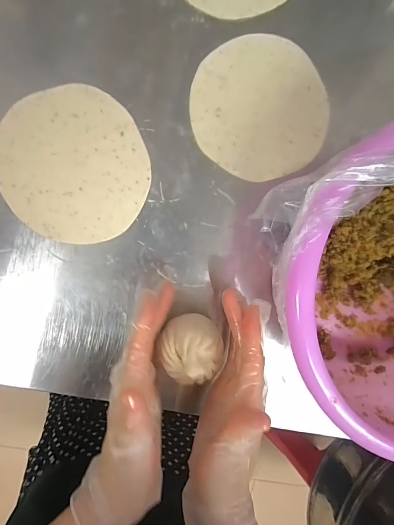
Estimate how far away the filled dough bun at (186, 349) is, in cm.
27.8
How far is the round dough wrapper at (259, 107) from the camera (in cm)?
31.1
